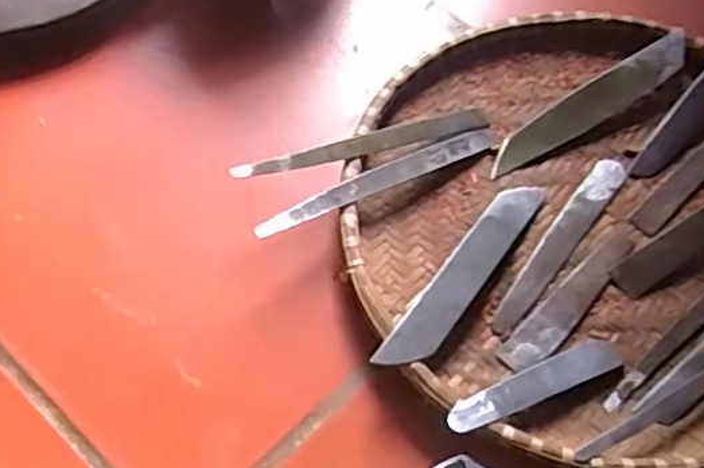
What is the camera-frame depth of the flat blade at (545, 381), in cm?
46.9
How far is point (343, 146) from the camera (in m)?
0.524
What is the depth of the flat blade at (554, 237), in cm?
52.4
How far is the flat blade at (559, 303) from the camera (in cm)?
50.6
